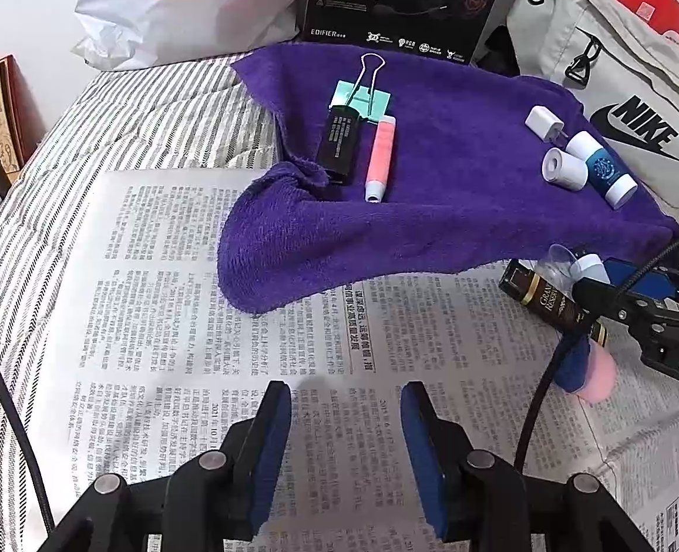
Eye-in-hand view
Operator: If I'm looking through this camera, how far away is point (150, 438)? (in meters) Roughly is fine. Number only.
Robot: 0.12
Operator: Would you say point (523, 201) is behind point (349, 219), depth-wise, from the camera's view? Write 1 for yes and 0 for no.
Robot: 1
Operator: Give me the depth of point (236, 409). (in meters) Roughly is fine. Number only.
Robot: 0.13
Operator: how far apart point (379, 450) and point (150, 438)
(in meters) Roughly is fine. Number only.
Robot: 0.09
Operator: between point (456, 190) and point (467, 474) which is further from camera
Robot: point (456, 190)
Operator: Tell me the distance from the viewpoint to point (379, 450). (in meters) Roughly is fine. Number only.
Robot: 0.13
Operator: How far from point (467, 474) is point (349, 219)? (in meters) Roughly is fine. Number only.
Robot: 0.11
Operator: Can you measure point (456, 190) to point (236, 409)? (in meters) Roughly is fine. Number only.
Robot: 0.19
